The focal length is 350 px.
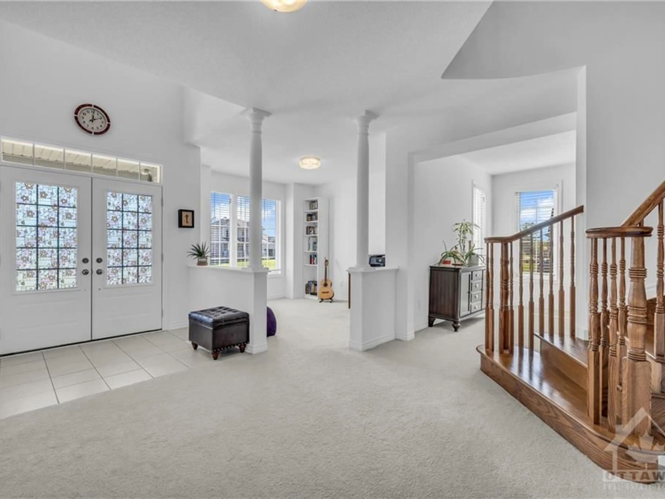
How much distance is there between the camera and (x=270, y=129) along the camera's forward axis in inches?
167

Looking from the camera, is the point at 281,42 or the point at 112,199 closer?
the point at 281,42

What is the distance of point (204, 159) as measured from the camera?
5579 millimetres

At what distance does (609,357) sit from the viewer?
76.4 inches

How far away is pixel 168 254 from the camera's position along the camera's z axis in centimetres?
471

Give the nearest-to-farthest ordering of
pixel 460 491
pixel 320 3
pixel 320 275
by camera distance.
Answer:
pixel 460 491 < pixel 320 3 < pixel 320 275

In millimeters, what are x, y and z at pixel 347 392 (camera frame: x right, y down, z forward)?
(116, 1125, 2749)

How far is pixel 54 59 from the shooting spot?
376cm

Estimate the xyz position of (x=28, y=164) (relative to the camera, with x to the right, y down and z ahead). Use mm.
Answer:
(-3304, -922, 3620)

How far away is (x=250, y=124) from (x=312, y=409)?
3.08 metres

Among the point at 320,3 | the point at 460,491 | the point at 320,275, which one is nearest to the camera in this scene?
the point at 460,491

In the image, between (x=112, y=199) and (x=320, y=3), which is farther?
(x=112, y=199)

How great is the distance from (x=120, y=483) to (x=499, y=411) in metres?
2.33

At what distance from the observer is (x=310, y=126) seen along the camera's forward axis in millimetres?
4167

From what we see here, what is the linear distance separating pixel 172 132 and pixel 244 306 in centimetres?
270

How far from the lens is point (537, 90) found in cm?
326

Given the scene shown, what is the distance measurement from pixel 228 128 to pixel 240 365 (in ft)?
9.18

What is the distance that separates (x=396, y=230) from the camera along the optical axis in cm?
437

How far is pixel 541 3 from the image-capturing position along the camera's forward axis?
10.0 ft

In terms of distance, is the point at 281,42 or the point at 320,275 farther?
the point at 320,275

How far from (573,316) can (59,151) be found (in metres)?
5.45

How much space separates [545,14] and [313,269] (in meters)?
5.82

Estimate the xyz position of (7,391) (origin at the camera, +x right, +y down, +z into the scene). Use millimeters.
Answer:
(-2577, 1123, 2635)
